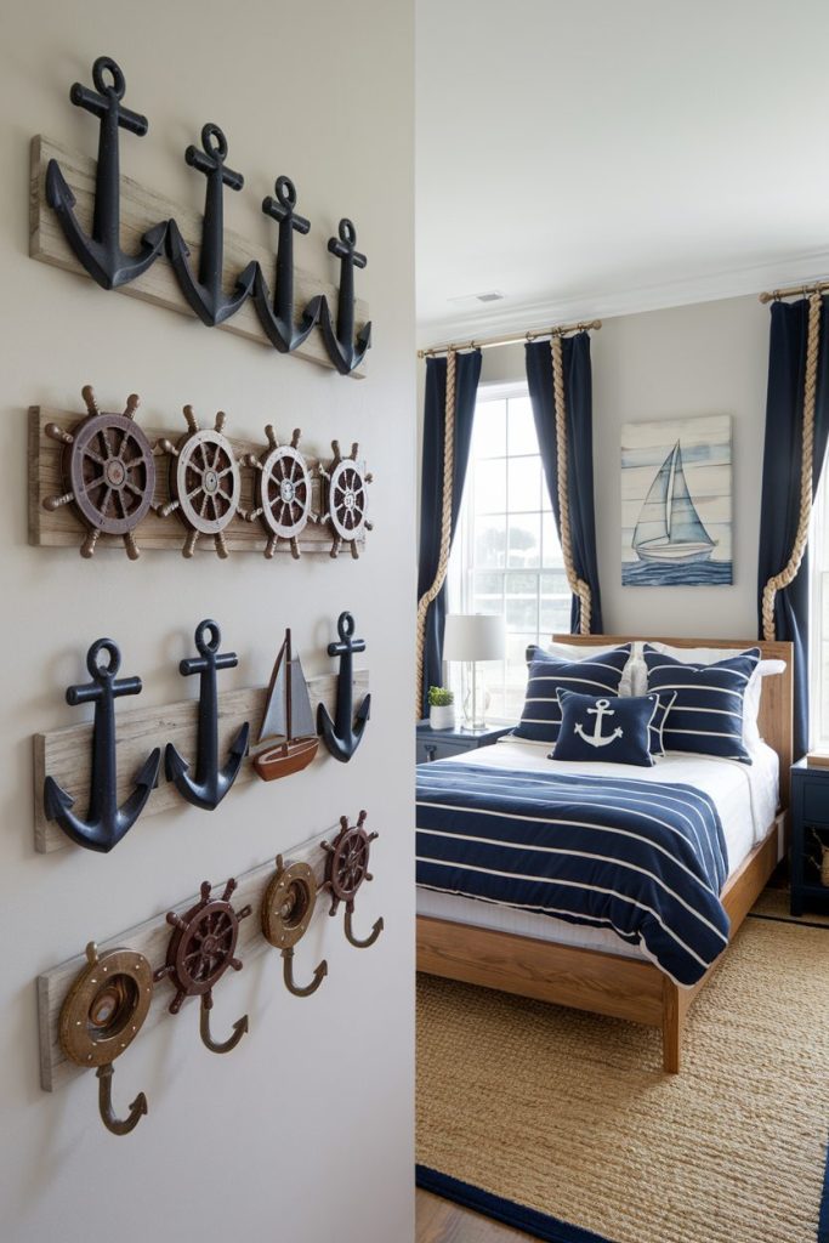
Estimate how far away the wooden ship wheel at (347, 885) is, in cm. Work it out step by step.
Opposite edges: (347, 817), (356, 949)
Physical span: about 20.9 cm
Span in the image = sqrt((356 - 347)^2 + (949 - 817)^2) = 132 px
Focal length: about 900 px
Depth = focal length * physical span / span in the image = 900 * 20.9 / 132 = 142.5 cm
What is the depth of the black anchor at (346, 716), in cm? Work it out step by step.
Opposite edges: (353, 617), (330, 755)
Physical span: about 21.9 cm
Span in the image = sqrt((353 - 330)^2 + (755 - 617)^2) = 140 px
Depth = focal length * physical span / span in the image = 900 * 21.9 / 140 = 140.8 cm
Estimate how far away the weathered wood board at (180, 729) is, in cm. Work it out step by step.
Opposite edges: (33, 779), (369, 693)
Physical span: about 39.0 cm
Span in the image = sqrt((369 - 33)^2 + (779 - 693)^2) = 347 px
Depth = focal length * physical span / span in the image = 900 * 39.0 / 347 = 101.2 cm
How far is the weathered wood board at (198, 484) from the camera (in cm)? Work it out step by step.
Opposite edges: (27, 474), (371, 474)
Physical span: about 39.3 cm
Span in the image = 371 - 27 = 344 px
Depth = focal length * physical span / span in the image = 900 * 39.3 / 344 = 102.8 cm
